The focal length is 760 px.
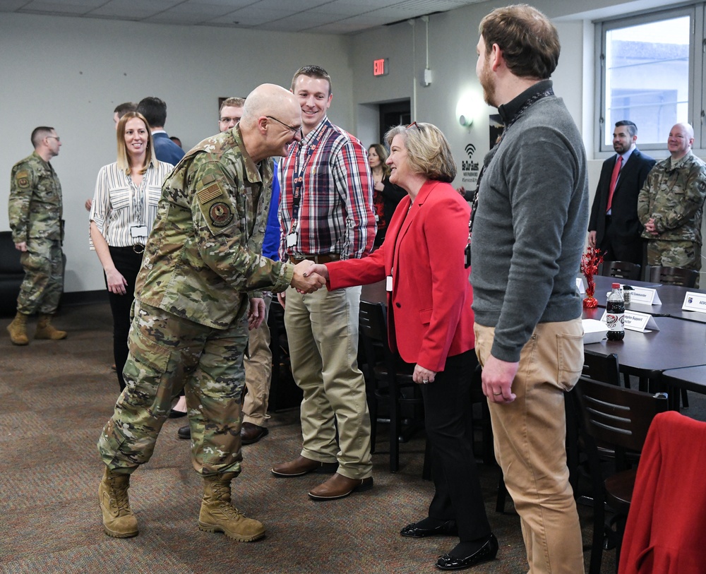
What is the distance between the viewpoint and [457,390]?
2619 millimetres

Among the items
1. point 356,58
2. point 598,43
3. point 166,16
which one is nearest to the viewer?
point 598,43

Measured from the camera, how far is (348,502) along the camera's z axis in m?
3.26

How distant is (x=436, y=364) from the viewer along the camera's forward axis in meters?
2.50

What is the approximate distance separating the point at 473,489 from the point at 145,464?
1.83 meters

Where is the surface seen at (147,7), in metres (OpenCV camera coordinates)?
(-2.31, -3.15, 8.57)

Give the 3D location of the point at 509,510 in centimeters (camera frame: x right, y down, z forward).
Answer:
(64, 92, 313)

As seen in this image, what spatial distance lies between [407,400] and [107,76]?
23.7 feet

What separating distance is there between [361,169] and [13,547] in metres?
2.04

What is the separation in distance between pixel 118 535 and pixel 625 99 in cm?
659

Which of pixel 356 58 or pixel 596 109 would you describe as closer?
pixel 596 109

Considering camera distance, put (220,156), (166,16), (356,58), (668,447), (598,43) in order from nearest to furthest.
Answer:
1. (668,447)
2. (220,156)
3. (598,43)
4. (166,16)
5. (356,58)

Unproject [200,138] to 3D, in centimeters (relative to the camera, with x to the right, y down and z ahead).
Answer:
(-199, -194, 995)

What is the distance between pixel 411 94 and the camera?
9820 mm

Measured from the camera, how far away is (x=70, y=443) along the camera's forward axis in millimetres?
4125

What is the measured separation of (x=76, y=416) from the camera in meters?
4.63

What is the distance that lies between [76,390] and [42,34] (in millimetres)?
5441

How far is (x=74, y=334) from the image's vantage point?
7371mm

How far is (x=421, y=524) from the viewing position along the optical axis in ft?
9.57

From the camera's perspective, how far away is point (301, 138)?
10.9 ft

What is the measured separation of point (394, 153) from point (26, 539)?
203 centimetres

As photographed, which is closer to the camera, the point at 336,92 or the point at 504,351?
the point at 504,351
